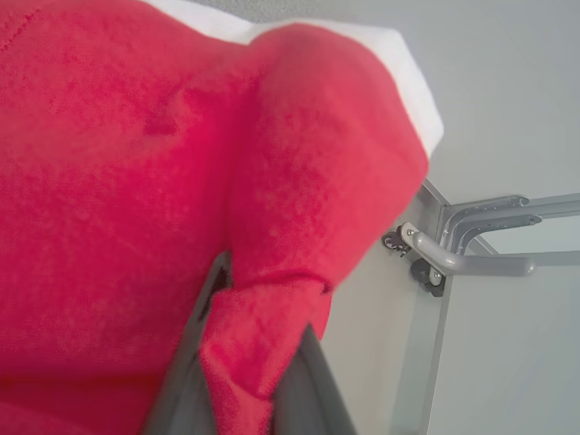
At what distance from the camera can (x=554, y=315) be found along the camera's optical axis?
579 mm

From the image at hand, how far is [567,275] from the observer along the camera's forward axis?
603mm

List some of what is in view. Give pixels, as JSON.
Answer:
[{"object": "white edge band", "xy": [202, 16]}]

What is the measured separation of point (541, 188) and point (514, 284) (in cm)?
27.3

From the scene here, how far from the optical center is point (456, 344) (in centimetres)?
61.5

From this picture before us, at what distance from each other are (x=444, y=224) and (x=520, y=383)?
0.307 metres

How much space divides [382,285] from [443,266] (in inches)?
4.10

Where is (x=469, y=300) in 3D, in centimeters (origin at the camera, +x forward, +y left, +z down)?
(63.2, -27.0, 12.5)

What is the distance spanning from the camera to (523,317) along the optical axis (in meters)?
0.589

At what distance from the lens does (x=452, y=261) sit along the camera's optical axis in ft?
2.207

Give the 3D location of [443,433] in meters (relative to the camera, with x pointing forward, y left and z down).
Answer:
(0.577, -0.209, 0.297)

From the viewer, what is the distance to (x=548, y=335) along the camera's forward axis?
1.862 ft

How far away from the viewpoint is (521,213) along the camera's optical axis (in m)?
0.729

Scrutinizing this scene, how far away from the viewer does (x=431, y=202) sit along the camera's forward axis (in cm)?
80.8
